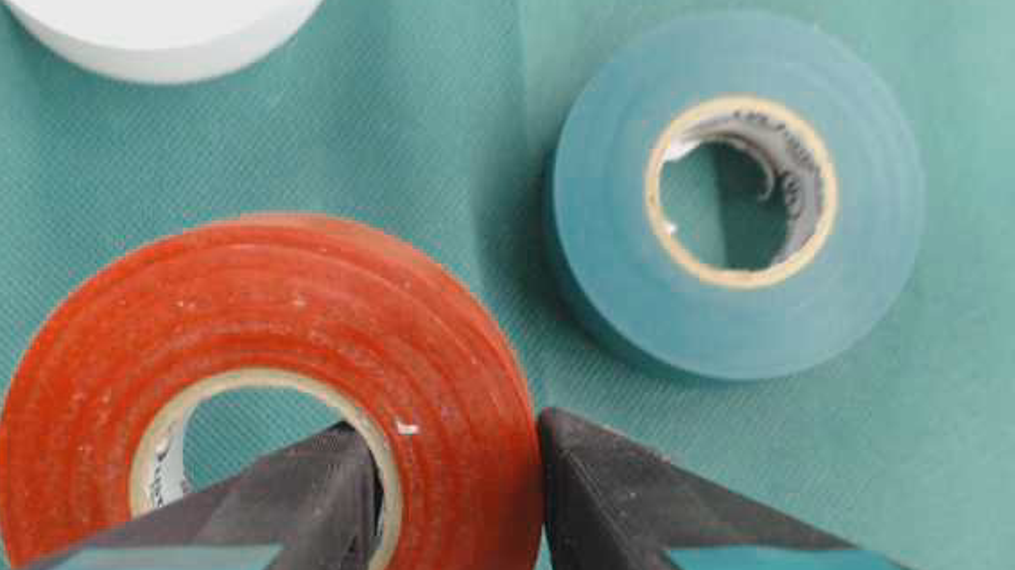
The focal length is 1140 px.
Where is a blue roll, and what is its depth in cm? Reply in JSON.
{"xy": [757, 83], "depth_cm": 21.5}
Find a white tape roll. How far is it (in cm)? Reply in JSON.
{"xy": [131, 29], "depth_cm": 20.8}
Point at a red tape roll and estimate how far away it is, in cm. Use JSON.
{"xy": [323, 307], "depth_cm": 13.1}
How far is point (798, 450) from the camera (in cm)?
22.8
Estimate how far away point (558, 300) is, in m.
0.227
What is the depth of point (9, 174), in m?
0.222
